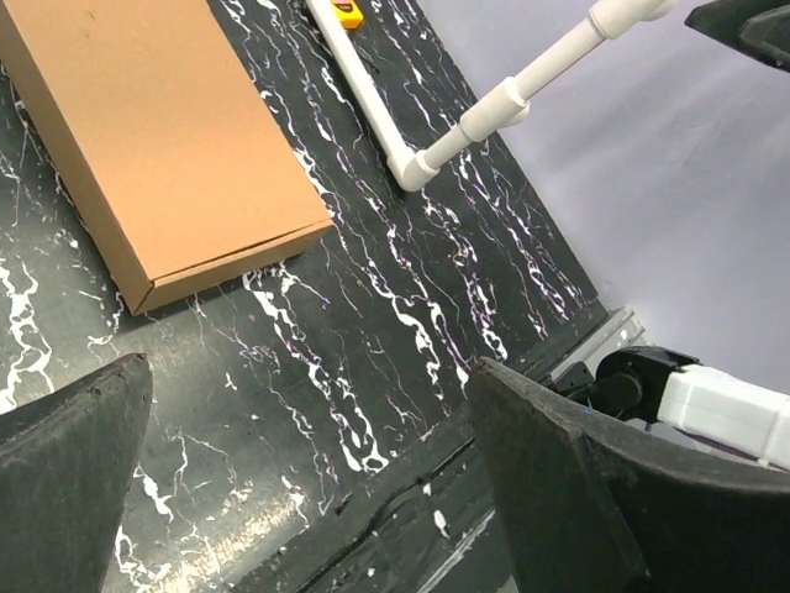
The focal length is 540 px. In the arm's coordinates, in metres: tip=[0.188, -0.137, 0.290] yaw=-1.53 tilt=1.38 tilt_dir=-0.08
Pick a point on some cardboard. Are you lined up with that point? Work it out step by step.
Cardboard: at (196, 200)
Spot straight below the gripper: (101, 486)
Gap right in the image ≈ 0.022 m
Gap up in the image ≈ 0.205 m
Image right, in the arm's axes = (cos(yaw), sin(yaw)) = (cos(-1.53), sin(-1.53)) = (0.041, -0.999)
Image up, in the arm's axes = (-sin(yaw), cos(yaw)) = (0.999, 0.041)
Move = gap right * image right + gap up * image up = 0.022 * (0.041, -0.999) + 0.205 * (0.999, 0.041) = (0.206, -0.014) m
Target = tip + move = (0.188, -0.137) + (0.206, -0.014) = (0.394, -0.151) m
Distance to move = sqrt(0.206^2 + (-0.014)^2) = 0.206 m
Lined up (within 0.02 m)? 0.206 >= 0.02, so no
